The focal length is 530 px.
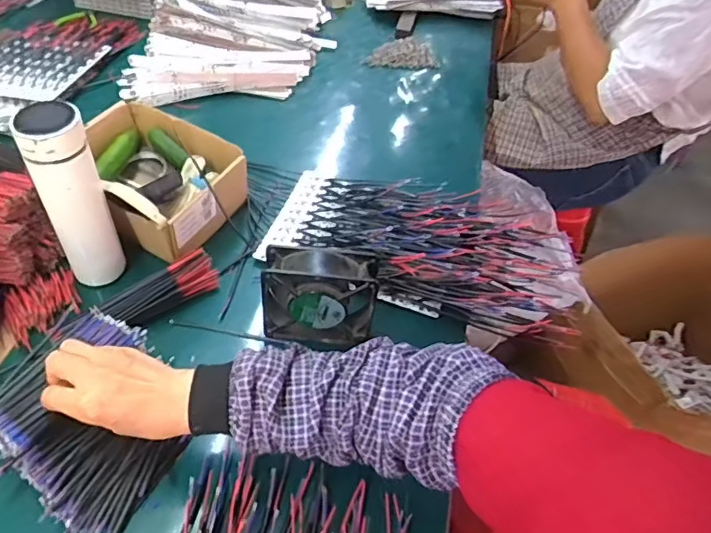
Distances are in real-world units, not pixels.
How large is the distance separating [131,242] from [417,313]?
372 mm

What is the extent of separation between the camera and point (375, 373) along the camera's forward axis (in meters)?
0.420

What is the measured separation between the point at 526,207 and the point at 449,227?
18.54 inches

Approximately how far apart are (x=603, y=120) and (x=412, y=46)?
0.390 meters

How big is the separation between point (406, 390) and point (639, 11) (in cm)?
86.4

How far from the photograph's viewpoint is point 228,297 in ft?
2.081

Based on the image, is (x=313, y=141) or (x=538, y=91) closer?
(x=313, y=141)

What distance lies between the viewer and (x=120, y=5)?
3.632ft

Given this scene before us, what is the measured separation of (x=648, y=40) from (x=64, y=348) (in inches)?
38.00

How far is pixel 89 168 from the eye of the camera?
531 millimetres

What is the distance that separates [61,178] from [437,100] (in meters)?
0.684

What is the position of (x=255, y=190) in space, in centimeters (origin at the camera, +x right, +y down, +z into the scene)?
(-14.4, -10.9, 75.2)

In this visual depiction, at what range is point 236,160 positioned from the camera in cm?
68.5

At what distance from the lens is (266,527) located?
0.453 meters

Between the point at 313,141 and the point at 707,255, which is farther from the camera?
the point at 707,255

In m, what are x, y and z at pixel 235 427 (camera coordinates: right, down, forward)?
(-0.097, 0.129, 0.417)

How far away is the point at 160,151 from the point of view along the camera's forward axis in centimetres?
73.5

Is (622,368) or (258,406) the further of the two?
(622,368)

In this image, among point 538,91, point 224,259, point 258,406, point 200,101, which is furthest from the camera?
point 538,91

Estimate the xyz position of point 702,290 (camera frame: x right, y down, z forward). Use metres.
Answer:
(0.757, 0.054, 1.282)

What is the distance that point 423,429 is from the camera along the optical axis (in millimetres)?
388

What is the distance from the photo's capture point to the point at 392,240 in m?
0.710

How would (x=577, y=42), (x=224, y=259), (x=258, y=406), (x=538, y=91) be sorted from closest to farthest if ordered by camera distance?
(x=258, y=406) < (x=224, y=259) < (x=577, y=42) < (x=538, y=91)
